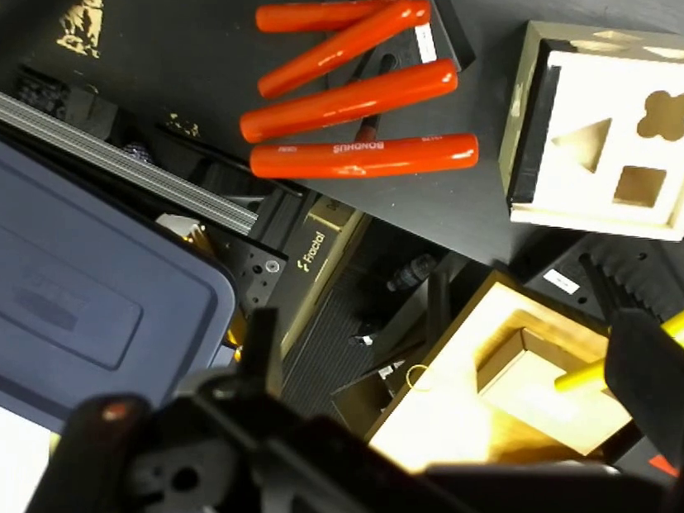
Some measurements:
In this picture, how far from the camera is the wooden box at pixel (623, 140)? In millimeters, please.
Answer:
487 mm
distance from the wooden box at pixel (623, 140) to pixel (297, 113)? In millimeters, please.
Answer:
276 mm
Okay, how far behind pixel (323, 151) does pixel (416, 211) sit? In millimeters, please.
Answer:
356 mm
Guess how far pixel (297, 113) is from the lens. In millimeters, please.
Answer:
367 mm
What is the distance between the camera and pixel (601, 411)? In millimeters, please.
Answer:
707 mm
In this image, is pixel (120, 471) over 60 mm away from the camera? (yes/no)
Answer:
Yes
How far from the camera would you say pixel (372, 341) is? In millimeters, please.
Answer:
1671 mm
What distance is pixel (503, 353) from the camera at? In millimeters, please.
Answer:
713 mm
